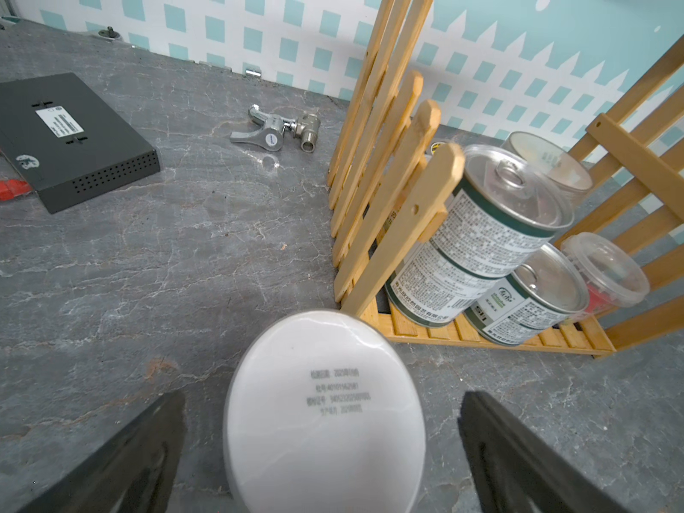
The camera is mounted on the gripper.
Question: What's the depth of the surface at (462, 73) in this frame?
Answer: 21.6 inches

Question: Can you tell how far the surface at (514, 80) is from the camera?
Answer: 22.5 inches

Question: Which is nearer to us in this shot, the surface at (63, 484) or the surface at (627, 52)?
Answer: the surface at (63, 484)

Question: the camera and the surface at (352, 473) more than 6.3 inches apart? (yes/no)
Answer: no

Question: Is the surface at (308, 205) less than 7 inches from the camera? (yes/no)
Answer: no

